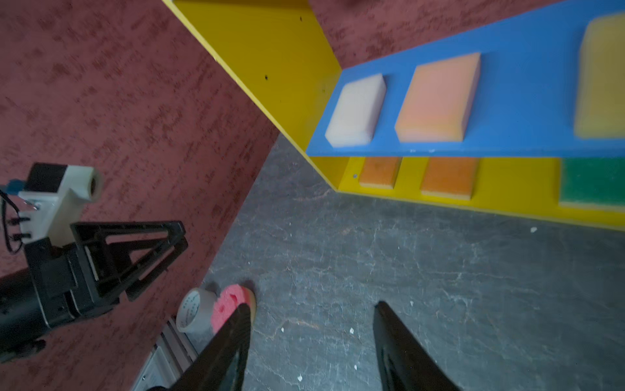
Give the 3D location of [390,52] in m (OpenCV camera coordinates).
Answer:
(0.185, -0.290, 0.498)

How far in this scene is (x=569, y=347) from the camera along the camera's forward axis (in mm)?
229

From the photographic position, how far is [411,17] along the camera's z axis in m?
0.42

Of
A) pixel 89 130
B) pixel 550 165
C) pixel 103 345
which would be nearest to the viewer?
pixel 550 165

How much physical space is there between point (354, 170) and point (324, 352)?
0.33 metres

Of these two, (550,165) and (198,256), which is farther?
(198,256)

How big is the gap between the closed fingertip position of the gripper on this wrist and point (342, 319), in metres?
0.32

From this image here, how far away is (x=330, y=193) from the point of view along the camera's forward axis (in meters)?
0.52

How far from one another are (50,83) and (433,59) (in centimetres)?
71.6

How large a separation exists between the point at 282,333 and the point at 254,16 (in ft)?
1.63

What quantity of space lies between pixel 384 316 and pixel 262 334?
1.451 ft

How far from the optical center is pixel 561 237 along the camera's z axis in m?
0.27

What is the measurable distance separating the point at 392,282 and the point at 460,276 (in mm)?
93

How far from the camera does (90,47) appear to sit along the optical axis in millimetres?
475

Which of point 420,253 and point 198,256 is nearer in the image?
point 420,253

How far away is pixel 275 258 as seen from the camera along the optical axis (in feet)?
1.70

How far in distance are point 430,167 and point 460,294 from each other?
0.18m

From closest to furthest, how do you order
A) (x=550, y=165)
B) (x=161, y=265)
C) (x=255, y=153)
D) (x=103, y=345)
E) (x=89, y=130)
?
(x=161, y=265) → (x=550, y=165) → (x=89, y=130) → (x=103, y=345) → (x=255, y=153)

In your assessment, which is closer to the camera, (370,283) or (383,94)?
(383,94)

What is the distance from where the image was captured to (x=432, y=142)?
0.27 metres

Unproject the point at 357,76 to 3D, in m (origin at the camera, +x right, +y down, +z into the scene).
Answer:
(0.096, -0.205, 0.425)

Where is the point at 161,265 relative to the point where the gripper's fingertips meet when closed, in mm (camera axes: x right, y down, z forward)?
(-179, 36, 175)

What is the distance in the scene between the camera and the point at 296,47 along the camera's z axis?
370 millimetres

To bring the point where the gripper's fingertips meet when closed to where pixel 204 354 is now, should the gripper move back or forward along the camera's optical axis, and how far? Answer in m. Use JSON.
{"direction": "back", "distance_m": 0.027}

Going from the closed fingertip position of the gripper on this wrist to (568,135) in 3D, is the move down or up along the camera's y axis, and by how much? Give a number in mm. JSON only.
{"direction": "up", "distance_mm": 95}

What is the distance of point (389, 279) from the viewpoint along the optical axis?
1.172ft

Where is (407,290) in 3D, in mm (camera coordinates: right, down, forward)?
(151, 144, 336)
